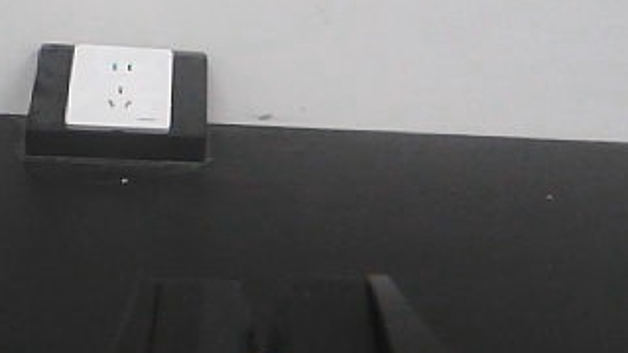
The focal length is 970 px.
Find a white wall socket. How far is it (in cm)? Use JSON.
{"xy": [119, 83], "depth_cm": 81.2}
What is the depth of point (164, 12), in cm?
84.2
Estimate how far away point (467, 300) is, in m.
0.624
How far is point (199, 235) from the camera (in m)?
0.677
